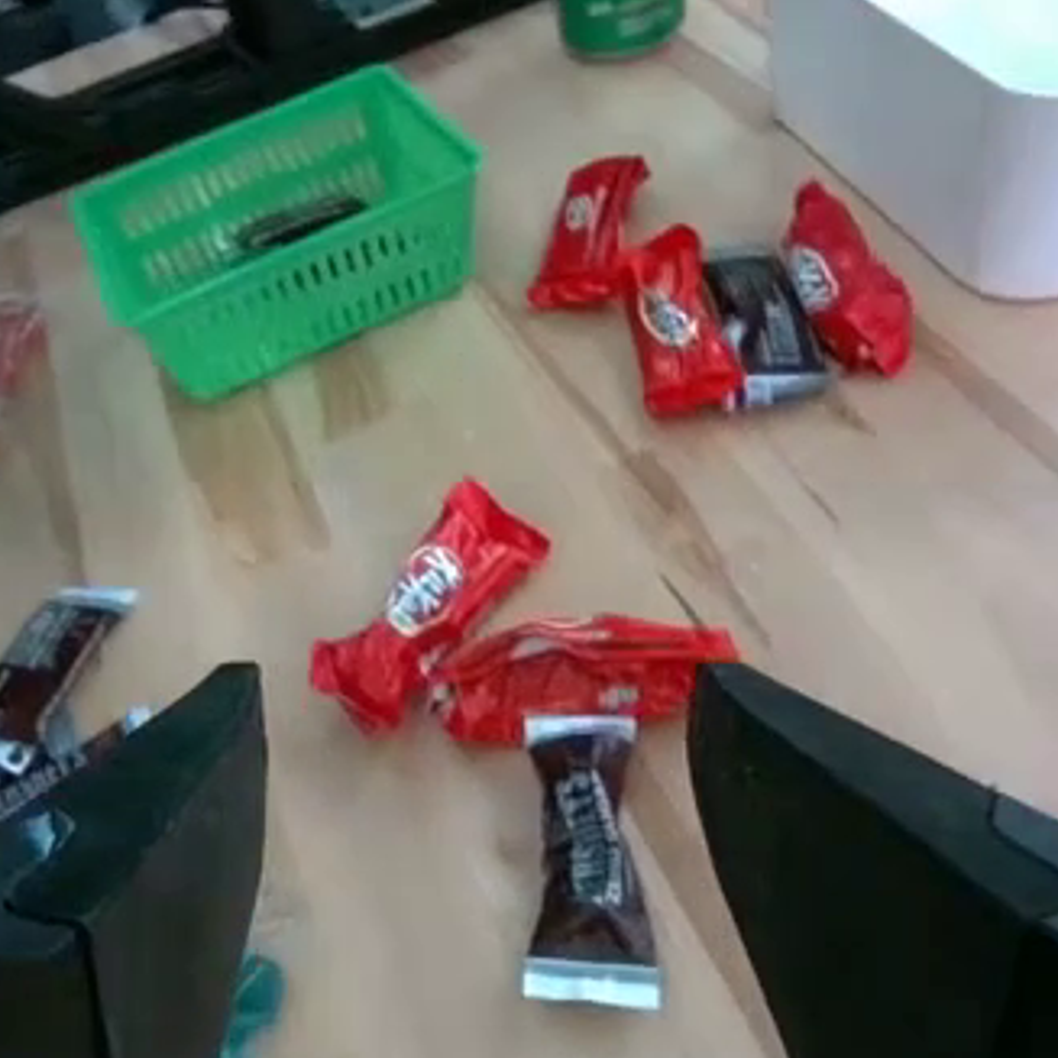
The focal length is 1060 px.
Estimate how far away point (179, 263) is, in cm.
47.7
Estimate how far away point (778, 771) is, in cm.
8.7
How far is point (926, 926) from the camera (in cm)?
6.8
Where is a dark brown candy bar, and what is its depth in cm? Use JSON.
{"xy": [593, 939], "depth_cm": 24.6}
